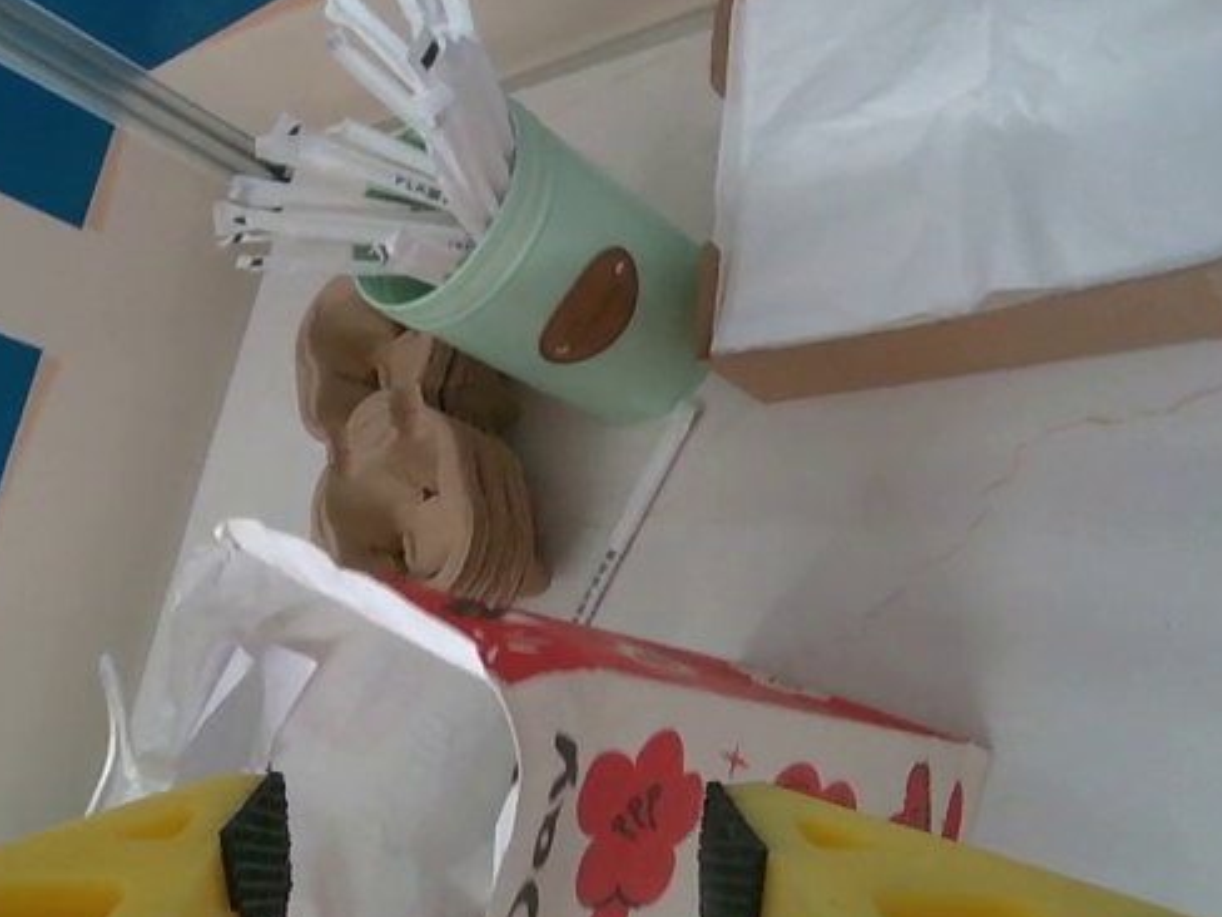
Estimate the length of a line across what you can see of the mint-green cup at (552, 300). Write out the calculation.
True size ≈ 9.7 cm
Opposite edges: (500, 369), (633, 197)
Size in the image = sqrt((633 - 500)^2 + (369 - 197)^2) = 217 px
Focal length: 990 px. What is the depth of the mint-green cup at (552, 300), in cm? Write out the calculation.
Distance = focal length * true size / size in the image = 990 * 9.7 / 217 = 44.3 cm
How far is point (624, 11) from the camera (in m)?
0.60
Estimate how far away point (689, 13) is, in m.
0.58
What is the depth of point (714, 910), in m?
0.09
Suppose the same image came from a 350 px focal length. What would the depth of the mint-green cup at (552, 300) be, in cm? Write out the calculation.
Distance = focal length * true size / size in the image = 350 * 9.7 / 217 = 15.6 cm
